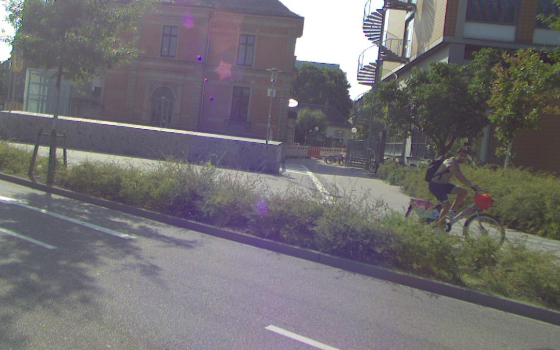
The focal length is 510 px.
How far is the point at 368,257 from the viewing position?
311 inches

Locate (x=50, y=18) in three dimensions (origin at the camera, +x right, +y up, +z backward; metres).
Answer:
(-5.37, 3.53, -11.26)

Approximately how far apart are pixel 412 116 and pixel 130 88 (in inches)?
898

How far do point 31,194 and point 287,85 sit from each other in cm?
3157

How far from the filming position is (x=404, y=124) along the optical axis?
27.2 meters

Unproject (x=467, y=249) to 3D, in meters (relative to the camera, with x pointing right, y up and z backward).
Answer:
(2.79, -1.06, -8.13)

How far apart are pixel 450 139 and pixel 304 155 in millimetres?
19877

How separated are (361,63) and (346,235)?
30.7 m

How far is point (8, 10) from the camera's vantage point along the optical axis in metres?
11.4

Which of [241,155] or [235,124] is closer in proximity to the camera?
[241,155]

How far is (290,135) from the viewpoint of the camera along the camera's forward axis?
1959 inches

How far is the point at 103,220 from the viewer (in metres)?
8.37

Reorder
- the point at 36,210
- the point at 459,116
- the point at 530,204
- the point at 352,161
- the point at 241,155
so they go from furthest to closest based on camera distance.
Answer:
the point at 352,161, the point at 459,116, the point at 241,155, the point at 530,204, the point at 36,210

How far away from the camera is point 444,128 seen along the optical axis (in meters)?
26.9

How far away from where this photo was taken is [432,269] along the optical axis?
739cm

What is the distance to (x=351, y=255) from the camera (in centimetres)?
781

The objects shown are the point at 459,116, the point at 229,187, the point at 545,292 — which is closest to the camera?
the point at 545,292

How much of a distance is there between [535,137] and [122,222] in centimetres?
2346

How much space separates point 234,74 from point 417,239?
34.5 meters

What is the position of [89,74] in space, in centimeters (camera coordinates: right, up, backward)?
(-502, 255, -1287)

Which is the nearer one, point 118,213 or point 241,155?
point 118,213

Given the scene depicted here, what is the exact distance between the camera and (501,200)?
14.0 meters

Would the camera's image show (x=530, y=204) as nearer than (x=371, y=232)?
No
